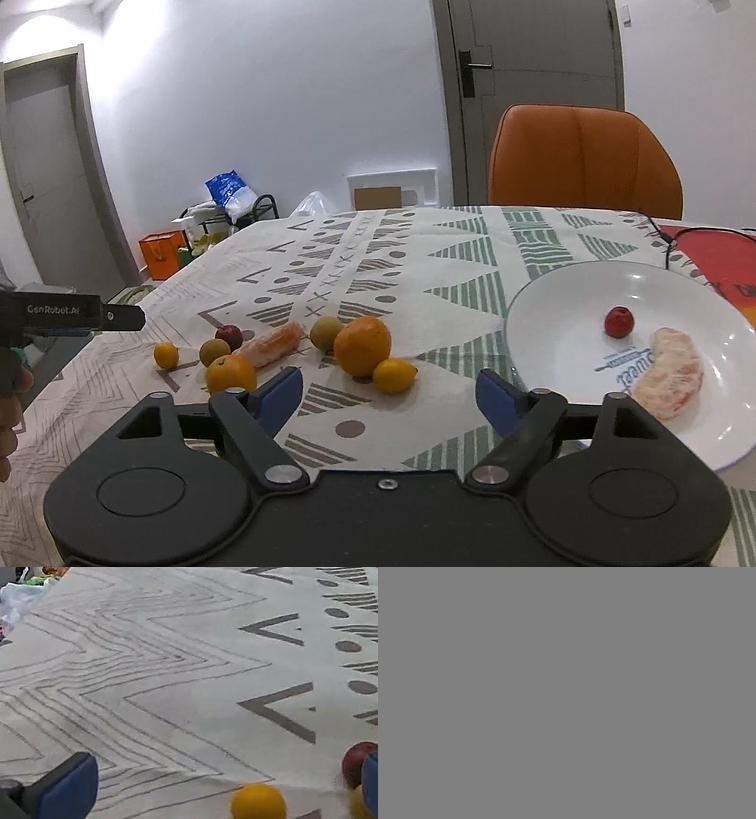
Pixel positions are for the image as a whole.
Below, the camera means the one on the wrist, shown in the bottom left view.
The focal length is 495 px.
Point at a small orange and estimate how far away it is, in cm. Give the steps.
Location: (259, 810)
Endpoints: (230, 817), (287, 809)
Size in the image = √((287 - 230)² + (817 - 809)²) = 58 px
Actual size ≈ 2.5 cm
Depth = focal length × actual size / size in the image = 495 × 2.5 / 58 = 21.3 cm
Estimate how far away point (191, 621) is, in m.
0.339
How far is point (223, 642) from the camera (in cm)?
32.2
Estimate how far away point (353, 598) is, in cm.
39.3
